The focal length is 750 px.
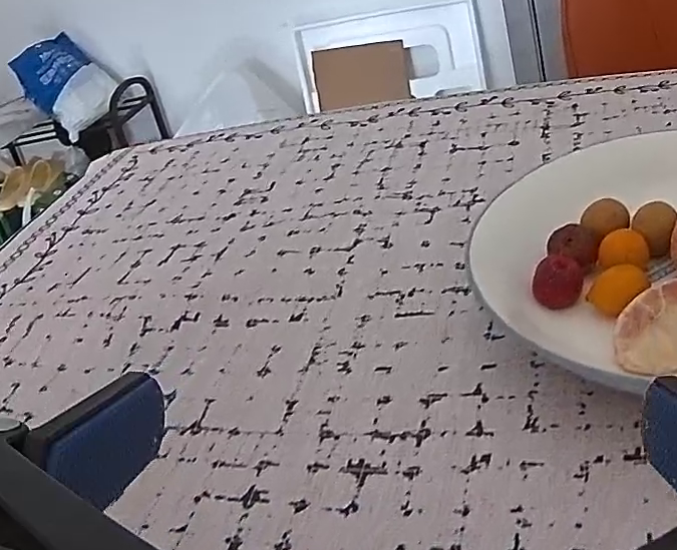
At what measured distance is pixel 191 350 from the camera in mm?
396

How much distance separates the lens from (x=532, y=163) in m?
0.47

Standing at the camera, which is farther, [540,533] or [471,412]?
[471,412]

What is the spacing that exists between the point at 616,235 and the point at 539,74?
1528 millimetres

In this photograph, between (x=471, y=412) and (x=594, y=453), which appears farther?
(x=471, y=412)

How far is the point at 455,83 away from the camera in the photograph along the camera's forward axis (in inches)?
70.56

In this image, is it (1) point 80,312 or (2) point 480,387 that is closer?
(2) point 480,387

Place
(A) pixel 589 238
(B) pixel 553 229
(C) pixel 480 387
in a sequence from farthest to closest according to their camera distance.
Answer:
(B) pixel 553 229 > (A) pixel 589 238 > (C) pixel 480 387

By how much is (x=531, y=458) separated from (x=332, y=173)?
305 millimetres

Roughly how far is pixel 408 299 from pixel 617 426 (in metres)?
0.14

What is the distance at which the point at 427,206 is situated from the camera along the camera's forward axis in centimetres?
45.1

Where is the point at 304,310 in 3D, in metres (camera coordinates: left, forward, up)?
(0.018, 0.400, -0.019)

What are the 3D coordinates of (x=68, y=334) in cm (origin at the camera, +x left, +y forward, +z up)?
(16.3, 43.2, -3.8)

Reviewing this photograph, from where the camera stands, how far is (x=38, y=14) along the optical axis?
2.01 meters

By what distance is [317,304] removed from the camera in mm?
402

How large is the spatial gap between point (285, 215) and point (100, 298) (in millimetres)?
132

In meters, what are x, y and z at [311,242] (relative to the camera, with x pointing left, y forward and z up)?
(0.016, 0.445, 0.019)

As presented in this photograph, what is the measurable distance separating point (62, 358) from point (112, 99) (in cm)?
168.8

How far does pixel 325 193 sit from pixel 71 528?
446 mm

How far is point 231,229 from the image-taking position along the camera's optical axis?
498 mm

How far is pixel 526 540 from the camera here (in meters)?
0.24

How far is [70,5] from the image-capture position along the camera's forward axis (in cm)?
197.3

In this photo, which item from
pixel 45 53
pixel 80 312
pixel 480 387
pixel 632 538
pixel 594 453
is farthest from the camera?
pixel 45 53
